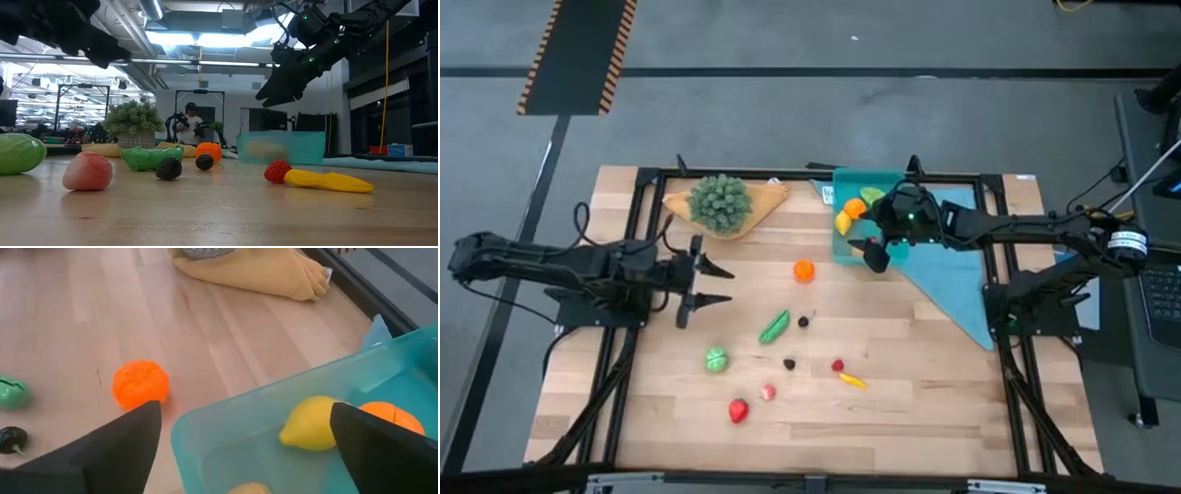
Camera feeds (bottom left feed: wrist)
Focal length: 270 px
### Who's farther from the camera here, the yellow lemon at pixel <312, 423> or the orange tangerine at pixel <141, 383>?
The orange tangerine.

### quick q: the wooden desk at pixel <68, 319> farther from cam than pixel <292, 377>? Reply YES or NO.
YES.

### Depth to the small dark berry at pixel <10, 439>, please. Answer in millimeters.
238 mm.

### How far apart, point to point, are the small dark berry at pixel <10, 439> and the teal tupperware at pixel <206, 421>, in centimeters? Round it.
18 cm.

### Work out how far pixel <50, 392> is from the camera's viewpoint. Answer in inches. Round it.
11 in.

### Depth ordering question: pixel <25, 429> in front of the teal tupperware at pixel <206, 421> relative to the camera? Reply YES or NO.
NO.

